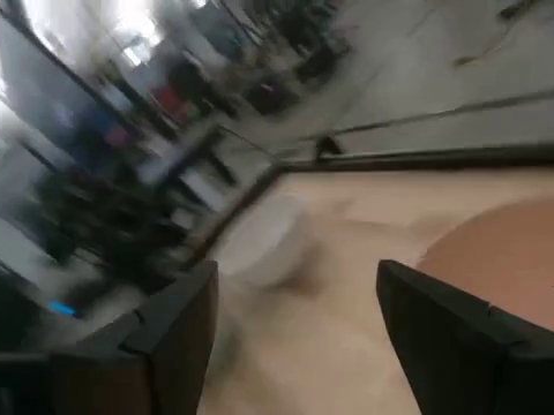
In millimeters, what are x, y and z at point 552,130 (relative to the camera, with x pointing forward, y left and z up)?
(1645, -1177, 329)

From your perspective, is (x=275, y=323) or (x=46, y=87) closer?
(x=275, y=323)

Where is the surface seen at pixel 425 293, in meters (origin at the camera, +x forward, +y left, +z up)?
(0.082, -0.032, -0.019)

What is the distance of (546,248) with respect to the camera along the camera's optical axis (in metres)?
0.259

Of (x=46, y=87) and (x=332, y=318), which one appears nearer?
(x=332, y=318)

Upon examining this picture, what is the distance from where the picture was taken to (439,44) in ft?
10.455

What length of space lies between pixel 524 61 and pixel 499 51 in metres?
0.346

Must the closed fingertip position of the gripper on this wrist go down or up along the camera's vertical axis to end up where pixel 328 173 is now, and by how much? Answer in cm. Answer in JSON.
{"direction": "up", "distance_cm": 8.1}

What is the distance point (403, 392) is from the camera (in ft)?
0.973

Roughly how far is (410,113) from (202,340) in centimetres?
286.5

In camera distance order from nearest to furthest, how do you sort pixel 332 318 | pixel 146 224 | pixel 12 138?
pixel 332 318 → pixel 146 224 → pixel 12 138

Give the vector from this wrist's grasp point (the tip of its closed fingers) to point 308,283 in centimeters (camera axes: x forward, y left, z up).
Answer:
(37.3, -3.4, -7.7)

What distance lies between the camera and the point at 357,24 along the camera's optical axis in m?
4.421

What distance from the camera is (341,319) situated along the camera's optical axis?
0.399m

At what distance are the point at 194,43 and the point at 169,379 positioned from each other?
4.748 metres

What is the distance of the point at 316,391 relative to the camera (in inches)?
13.77

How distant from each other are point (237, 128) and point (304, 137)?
1.098 m

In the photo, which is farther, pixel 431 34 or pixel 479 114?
pixel 431 34

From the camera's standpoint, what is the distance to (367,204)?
20.78 inches

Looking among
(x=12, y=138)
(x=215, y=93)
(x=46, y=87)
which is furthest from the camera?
(x=215, y=93)

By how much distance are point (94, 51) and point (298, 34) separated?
229.6cm

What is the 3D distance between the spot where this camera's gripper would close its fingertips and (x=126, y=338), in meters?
0.057

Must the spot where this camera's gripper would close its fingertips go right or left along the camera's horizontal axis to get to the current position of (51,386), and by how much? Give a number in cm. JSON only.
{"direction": "left", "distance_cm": 2.8}

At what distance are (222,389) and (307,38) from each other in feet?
15.392

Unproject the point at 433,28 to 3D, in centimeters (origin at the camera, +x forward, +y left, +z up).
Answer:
(343.1, -140.5, 161.7)

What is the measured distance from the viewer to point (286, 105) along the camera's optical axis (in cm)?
473.6

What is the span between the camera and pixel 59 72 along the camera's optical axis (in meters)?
0.844
